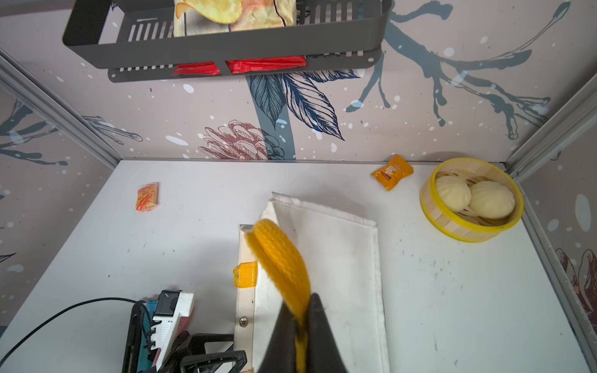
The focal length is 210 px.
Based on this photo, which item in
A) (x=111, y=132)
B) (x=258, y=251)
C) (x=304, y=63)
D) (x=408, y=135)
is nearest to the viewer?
(x=258, y=251)

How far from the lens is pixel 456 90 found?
1.475ft

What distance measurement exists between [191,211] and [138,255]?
15.0 centimetres

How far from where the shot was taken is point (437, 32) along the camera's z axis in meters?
0.370

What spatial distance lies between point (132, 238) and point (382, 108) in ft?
2.295

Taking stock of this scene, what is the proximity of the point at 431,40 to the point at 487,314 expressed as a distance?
473 millimetres

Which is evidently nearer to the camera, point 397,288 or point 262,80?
point 397,288

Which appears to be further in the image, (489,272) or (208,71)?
(489,272)

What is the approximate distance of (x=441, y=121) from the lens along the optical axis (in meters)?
0.511

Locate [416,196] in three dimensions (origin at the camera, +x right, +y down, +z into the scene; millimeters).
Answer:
(286, 28, 508)

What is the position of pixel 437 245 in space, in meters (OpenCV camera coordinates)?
(0.295, 0.121, 0.445)

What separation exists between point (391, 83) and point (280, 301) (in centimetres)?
46.6

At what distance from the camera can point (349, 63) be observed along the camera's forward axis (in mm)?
265

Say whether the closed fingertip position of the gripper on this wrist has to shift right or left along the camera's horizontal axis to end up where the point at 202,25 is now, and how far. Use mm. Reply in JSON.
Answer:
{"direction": "left", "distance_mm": 112}

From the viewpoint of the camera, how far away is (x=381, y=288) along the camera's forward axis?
40.6 cm

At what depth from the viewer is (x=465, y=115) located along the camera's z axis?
49.1cm

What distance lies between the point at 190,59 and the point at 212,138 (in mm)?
392

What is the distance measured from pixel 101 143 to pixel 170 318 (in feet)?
2.172

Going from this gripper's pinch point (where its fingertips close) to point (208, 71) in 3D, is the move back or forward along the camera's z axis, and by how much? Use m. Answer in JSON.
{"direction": "forward", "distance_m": 0.193}

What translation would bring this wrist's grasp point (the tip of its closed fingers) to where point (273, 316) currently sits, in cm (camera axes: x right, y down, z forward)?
(-4.4, 16.2, 26.6)

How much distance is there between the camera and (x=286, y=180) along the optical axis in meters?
0.581

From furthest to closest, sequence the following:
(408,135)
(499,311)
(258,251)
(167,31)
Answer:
1. (408,135)
2. (499,311)
3. (167,31)
4. (258,251)

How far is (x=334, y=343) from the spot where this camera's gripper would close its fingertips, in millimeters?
31

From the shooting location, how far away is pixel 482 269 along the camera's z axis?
1.350 ft

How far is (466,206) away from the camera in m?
0.436

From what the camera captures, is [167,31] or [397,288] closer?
[167,31]

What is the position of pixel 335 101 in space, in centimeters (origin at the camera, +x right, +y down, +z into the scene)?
(9.0, -18.8, 50.6)
